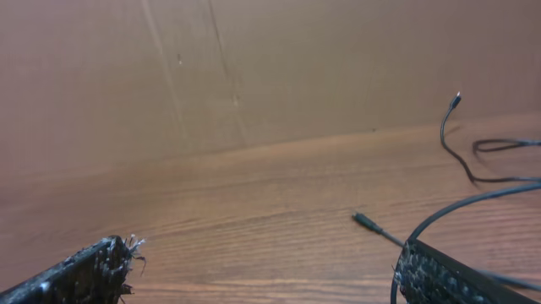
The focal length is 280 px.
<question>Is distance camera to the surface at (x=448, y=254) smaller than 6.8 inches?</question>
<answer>no</answer>
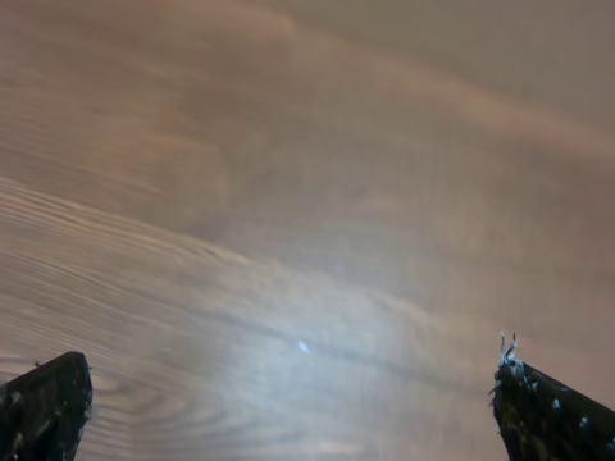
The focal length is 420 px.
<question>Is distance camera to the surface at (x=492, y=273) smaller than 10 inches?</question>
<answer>no</answer>
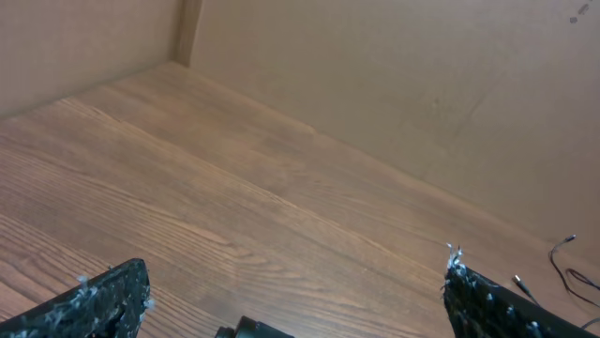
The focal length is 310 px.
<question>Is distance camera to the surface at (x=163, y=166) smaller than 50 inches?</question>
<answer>yes</answer>
